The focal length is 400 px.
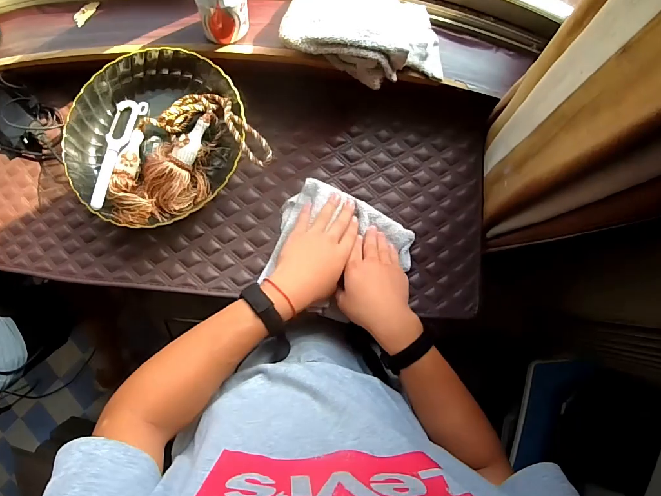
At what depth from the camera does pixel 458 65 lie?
0.553 m

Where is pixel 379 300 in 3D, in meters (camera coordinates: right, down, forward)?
(0.059, 0.062, 0.470)

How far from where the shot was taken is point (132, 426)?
322 millimetres

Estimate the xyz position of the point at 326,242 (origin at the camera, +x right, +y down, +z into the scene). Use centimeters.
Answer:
(-0.5, -0.7, 50.5)

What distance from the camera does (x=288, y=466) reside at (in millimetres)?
280

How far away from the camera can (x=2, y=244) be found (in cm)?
49.0

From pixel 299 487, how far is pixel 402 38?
1.687 feet

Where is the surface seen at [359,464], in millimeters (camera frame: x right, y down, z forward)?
(26, 178, 291)

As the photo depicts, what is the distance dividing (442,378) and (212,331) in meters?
0.268

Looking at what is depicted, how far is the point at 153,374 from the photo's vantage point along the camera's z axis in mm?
359

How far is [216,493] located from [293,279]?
27.2 cm

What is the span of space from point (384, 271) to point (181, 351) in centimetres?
26.8

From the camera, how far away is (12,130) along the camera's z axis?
46.9 centimetres

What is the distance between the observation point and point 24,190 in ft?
1.676

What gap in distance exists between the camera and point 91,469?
8.90 inches

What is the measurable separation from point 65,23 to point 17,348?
60.4cm

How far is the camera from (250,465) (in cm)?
27.6

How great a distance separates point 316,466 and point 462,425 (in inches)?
8.32
